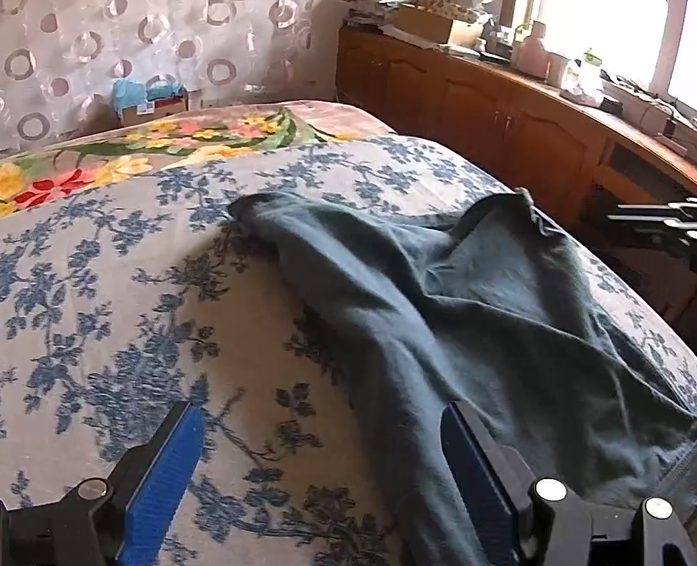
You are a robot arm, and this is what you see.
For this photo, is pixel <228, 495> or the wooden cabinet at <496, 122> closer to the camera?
pixel <228, 495>
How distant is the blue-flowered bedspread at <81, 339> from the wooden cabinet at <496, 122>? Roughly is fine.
144 centimetres
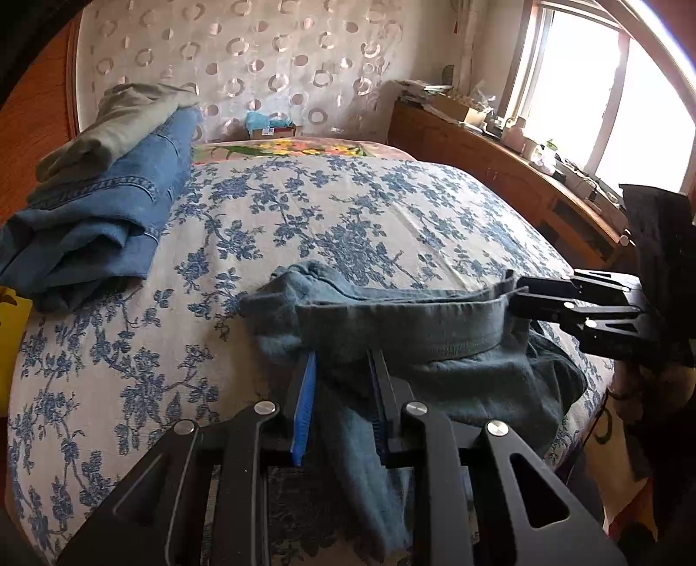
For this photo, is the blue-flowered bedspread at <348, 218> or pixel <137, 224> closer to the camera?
pixel <137, 224>
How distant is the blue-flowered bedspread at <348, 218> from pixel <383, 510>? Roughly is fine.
24 centimetres
